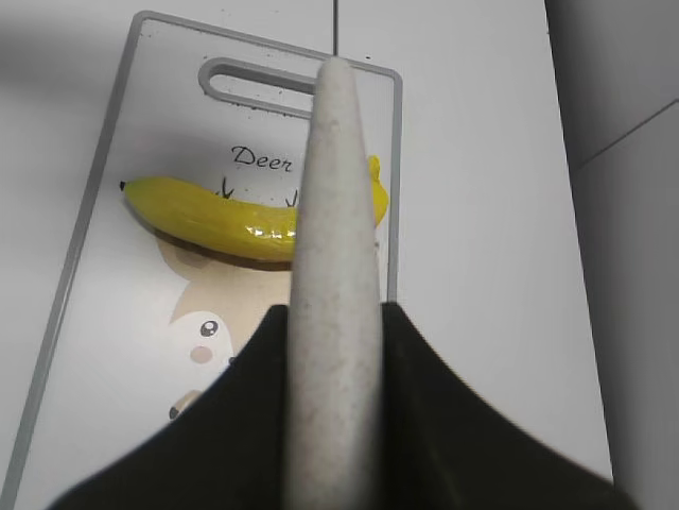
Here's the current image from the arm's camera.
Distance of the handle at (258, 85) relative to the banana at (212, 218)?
About 142 millimeters.
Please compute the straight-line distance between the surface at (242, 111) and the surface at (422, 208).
About 164 millimeters.
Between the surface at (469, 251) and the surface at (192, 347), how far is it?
About 225 millimeters.
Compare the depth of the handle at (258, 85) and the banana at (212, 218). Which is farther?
The handle.
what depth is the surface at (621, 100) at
About 475 millimeters.
